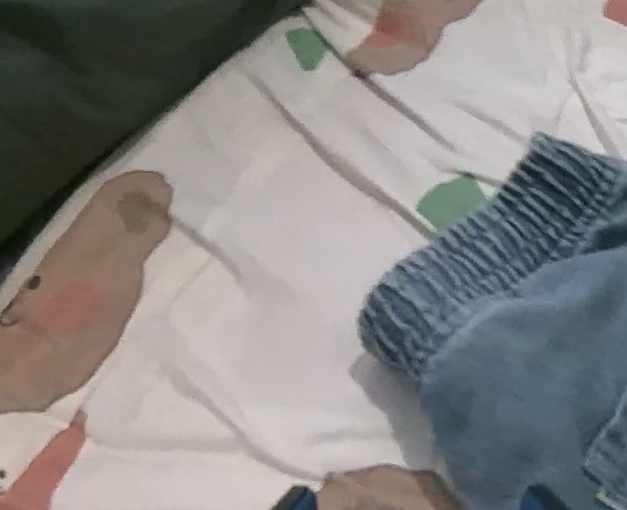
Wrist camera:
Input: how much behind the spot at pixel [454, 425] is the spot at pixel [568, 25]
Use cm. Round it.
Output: Around 18 cm.
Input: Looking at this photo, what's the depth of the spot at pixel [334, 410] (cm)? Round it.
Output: Around 30 cm.
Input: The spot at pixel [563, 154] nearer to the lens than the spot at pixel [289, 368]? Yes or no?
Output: Yes.
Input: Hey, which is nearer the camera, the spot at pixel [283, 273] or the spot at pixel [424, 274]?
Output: The spot at pixel [424, 274].
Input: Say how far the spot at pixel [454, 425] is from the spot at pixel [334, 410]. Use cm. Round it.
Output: Around 8 cm.
